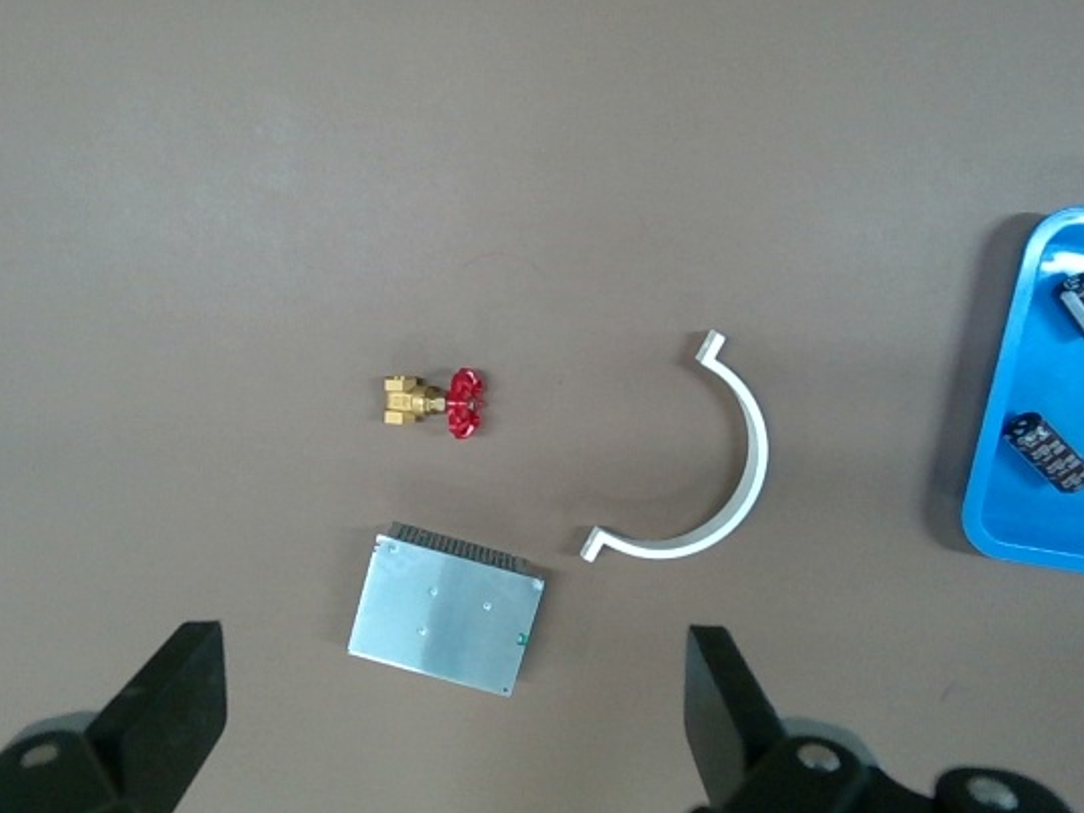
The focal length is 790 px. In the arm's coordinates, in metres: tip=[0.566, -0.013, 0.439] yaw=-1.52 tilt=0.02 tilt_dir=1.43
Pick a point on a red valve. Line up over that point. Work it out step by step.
Red valve: at (464, 399)
Going straight down, the gripper lands at: (501, 404)
Offset right in the picture ≈ -0.026 m
Offset up in the picture ≈ 0.009 m
Picture right, in the arm's axes = (cos(yaw), sin(yaw)) = (cos(-1.52), sin(-1.52)) = (0.051, -0.999)
Picture up, in the arm's axes = (-sin(yaw), cos(yaw)) = (0.999, 0.051)
Move = offset right × picture right + offset up × picture up = -0.026 × (0.051, -0.999) + 0.009 × (0.999, 0.051) = (0.008, 0.026) m
Goal = tip + move = (0.566, -0.013) + (0.008, 0.026) = (0.574, 0.013) m
Distance to move = √(0.008² + 0.026²) = 0.027 m
Lined up already (within 0.02 m)? 0.027 ≥ 0.02, so no
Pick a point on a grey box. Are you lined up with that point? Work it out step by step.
Grey box: at (449, 605)
Going straight down, the gripper lands at: (501, 404)
Offset right in the picture ≈ -0.042 m
Offset up in the picture ≈ -0.148 m
Picture right, in the arm's axes = (cos(yaw), sin(yaw)) = (cos(-1.52), sin(-1.52)) = (0.051, -0.999)
Picture up, in the arm's axes = (-sin(yaw), cos(yaw)) = (0.999, 0.051)
Move = offset right × picture right + offset up × picture up = -0.042 × (0.051, -0.999) + (-0.148) × (0.999, 0.051) = (-0.150, 0.034) m
Goal = tip + move = (0.566, -0.013) + (-0.150, 0.034) = (0.416, 0.021) m
Distance to move = √((-0.150)² + 0.034²) = 0.154 m
Lined up (within 0.02 m)? 0.154 ≥ 0.02, so no
